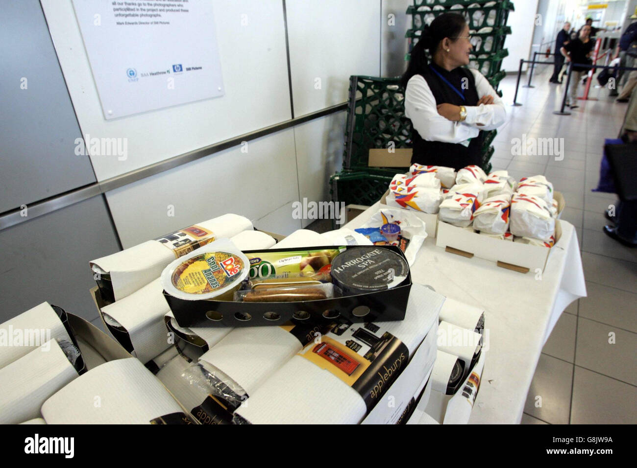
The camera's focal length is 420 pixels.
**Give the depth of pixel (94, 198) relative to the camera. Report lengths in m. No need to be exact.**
1.50m from the camera.

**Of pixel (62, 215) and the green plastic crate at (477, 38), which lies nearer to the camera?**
Pixel (62, 215) is closest.

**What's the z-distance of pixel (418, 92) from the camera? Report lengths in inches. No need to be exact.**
73in, roughly.

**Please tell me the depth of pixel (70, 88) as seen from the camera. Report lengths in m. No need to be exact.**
Its depth is about 1.34m.

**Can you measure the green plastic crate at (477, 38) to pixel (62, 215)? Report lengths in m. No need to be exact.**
2.32m or so.

